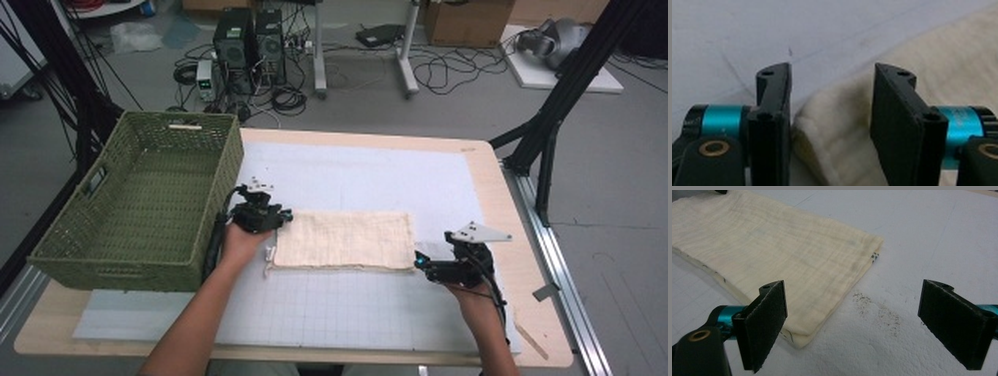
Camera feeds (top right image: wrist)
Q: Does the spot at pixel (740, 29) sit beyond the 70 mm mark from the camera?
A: Yes.
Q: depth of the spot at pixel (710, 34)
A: 123 mm.
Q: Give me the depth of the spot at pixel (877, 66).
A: 99 mm.
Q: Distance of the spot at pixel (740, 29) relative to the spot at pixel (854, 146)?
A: 63 mm.
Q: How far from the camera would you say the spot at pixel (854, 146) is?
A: 97 mm.
